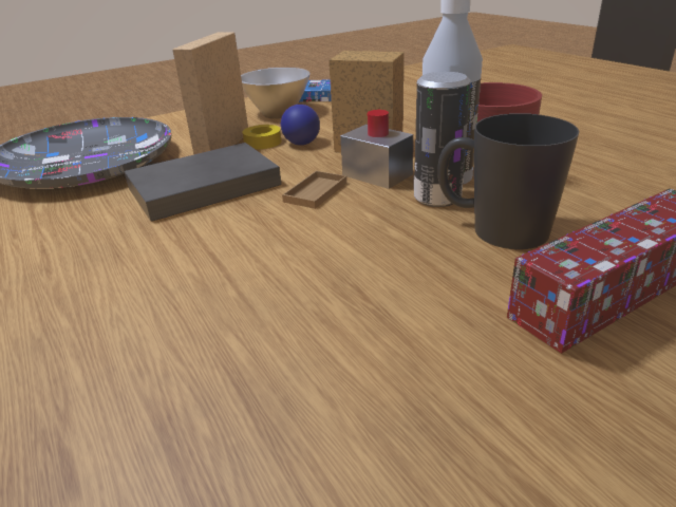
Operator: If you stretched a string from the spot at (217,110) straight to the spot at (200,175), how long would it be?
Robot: 144 millimeters.
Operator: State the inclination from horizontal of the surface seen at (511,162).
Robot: 86°.
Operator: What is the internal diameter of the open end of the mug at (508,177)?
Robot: 86 millimeters.
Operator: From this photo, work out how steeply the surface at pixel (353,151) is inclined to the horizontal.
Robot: 90°.
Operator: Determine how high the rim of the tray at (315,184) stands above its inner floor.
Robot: 8 millimeters.
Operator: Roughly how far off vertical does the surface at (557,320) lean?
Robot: 0°.
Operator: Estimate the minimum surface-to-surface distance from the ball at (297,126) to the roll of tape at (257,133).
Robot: 6 millimeters.
